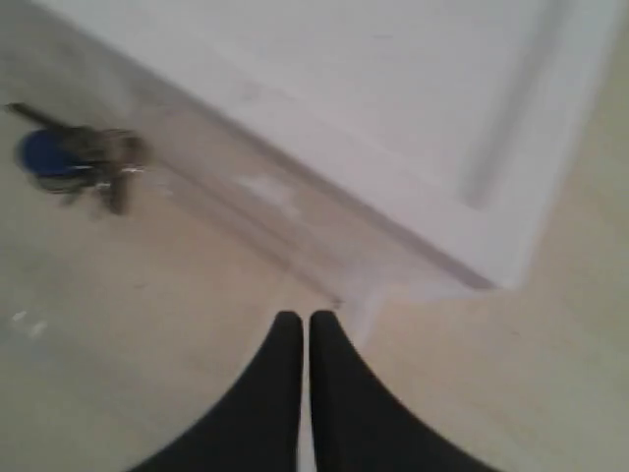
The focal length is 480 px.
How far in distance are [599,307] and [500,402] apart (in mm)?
126

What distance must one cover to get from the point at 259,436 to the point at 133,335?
329mm

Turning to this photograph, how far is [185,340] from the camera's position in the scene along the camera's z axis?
0.369 meters

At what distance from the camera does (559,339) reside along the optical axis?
1.363 ft

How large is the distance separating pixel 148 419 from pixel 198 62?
11.08 inches

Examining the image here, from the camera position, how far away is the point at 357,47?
0.186m

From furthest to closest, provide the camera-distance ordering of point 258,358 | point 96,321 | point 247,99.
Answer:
point 96,321 > point 247,99 > point 258,358

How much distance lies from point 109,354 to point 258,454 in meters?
0.338

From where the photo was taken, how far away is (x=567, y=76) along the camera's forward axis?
0.198 meters

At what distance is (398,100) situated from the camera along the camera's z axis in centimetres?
18.4

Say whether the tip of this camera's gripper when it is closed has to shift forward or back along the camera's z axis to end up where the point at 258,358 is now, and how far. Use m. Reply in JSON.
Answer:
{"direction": "back", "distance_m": 0.029}

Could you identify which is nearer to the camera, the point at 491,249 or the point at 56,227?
the point at 491,249

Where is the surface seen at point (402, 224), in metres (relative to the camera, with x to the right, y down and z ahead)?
(0.031, 0.003, 0.169)

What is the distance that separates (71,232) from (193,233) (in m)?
0.091

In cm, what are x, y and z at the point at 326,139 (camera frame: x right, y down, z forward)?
(0.5, -2.7, 17.2)

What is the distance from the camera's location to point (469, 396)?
0.391 meters

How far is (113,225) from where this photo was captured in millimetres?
382

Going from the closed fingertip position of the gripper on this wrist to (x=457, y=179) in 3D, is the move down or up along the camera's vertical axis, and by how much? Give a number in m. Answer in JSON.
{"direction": "up", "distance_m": 0.045}

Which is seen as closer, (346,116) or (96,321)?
(346,116)

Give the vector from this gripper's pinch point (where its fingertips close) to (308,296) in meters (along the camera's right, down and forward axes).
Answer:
(-0.004, 0.033, 0.271)

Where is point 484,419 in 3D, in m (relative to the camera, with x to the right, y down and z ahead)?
(0.136, 0.161, 0.389)

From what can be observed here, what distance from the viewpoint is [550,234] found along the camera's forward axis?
0.439 meters

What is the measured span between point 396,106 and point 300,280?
0.769 ft

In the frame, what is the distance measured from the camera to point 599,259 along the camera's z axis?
17.34 inches

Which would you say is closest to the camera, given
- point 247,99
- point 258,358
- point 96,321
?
point 258,358

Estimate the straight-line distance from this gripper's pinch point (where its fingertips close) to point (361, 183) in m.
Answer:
0.068
